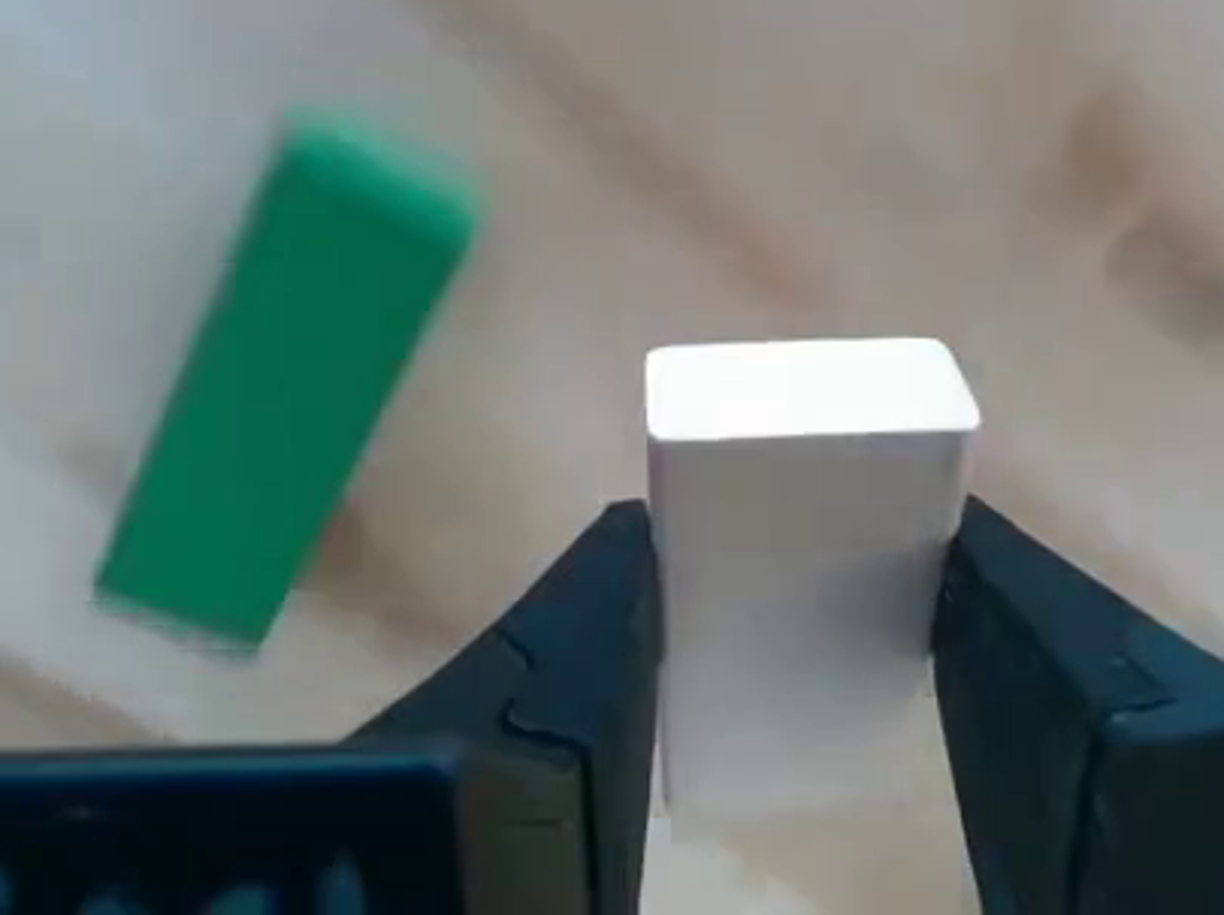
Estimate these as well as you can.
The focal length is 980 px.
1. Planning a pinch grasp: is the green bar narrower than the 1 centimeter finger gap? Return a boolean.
False
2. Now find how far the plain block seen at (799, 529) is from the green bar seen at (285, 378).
7.3 centimeters.
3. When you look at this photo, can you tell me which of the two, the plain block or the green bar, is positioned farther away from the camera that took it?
The green bar.
